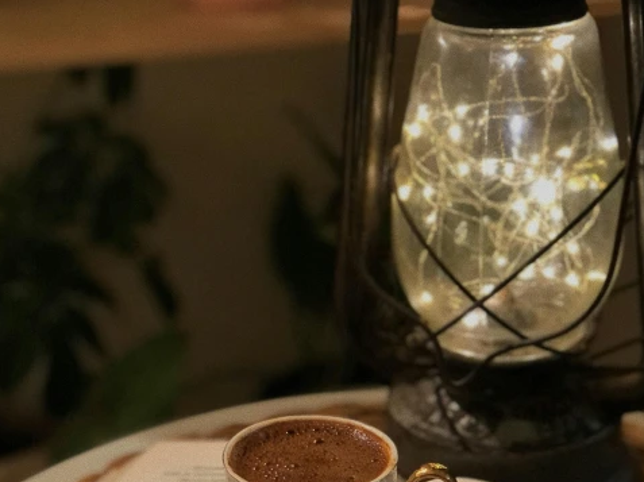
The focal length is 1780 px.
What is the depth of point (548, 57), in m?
0.737
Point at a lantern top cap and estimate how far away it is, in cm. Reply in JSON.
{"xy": [509, 3], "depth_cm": 71.6}
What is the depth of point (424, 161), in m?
0.765
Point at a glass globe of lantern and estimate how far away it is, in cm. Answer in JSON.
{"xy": [505, 184], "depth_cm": 74.7}
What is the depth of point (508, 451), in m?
0.780
